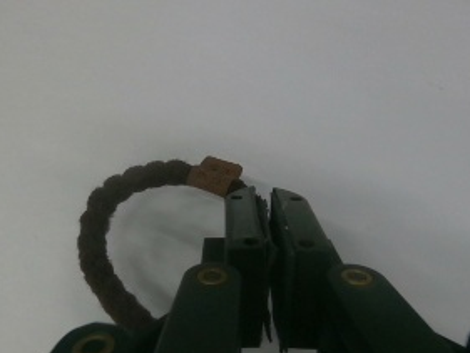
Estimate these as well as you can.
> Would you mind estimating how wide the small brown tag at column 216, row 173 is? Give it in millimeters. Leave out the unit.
11
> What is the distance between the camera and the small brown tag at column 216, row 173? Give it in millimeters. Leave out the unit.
100
